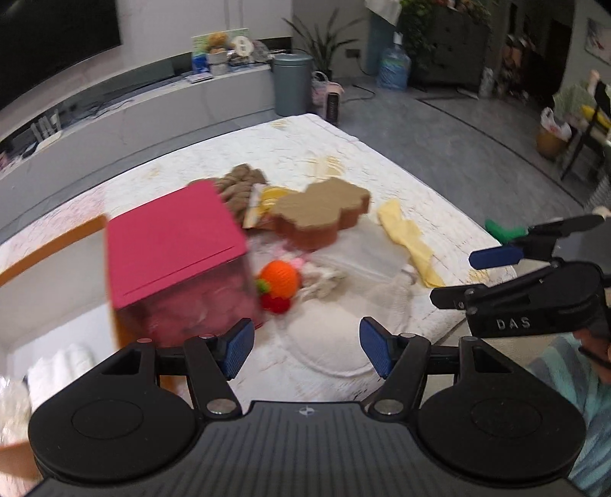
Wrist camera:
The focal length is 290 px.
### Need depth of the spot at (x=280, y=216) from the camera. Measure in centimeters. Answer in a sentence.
Measured from the camera, the spot at (x=280, y=216) is 31.1 centimetres away.

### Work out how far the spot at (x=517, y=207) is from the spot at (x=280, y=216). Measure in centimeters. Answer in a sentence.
Going straight from the spot at (x=517, y=207) to the spot at (x=280, y=216) covers 129.5 centimetres.

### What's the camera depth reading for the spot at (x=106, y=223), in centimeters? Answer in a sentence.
The range from the camera to the spot at (x=106, y=223) is 24.9 centimetres.

